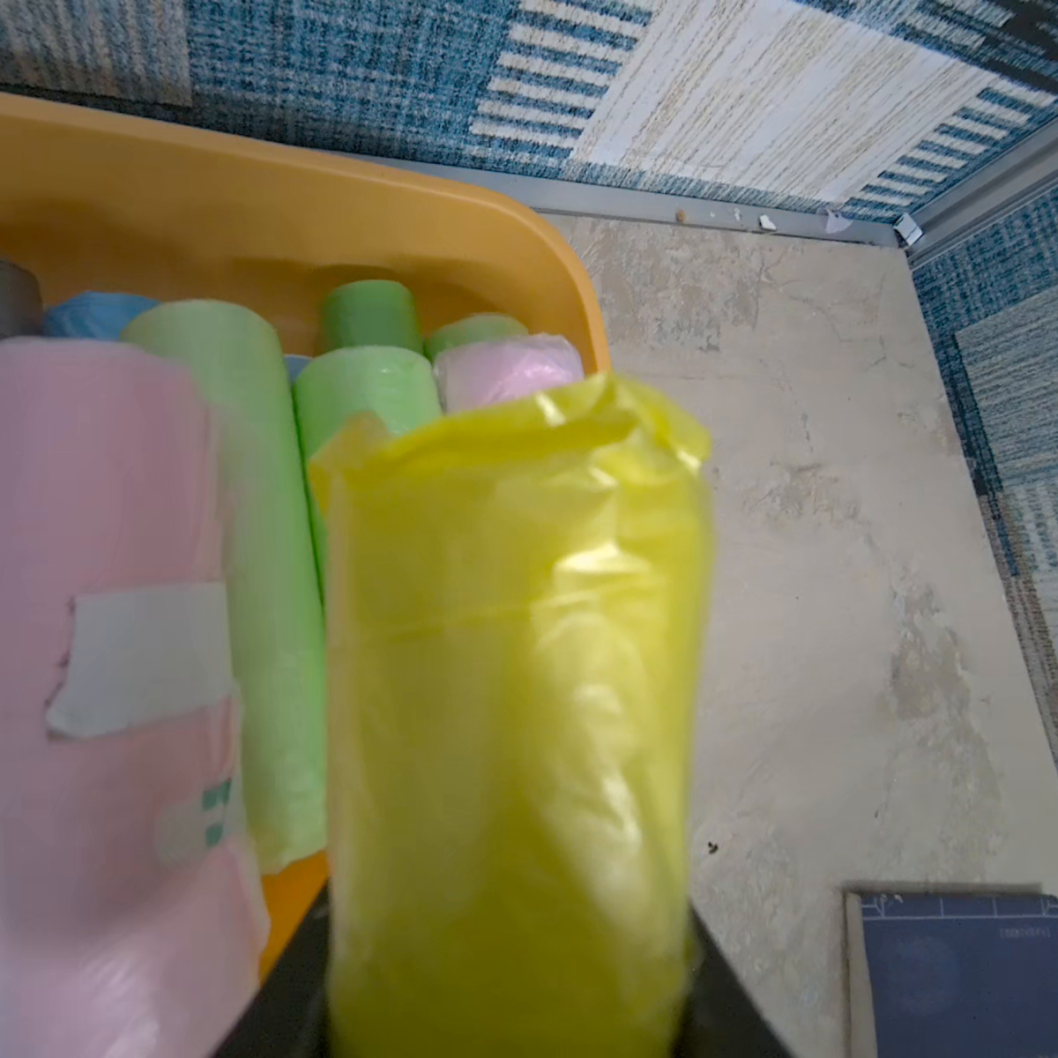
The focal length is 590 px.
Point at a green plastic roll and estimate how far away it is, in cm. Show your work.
Location: (367, 310)
Opposite edges: (322, 315), (416, 315)
Size in pixels = 416 - 322 = 94 px
True size ≈ 3.8 cm
Depth = focal length · true size / size in pixels = 590 · 3.8 / 94 = 23.9 cm
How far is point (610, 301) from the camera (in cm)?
34.7
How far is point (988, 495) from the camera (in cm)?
48.9
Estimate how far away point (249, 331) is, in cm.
16.7
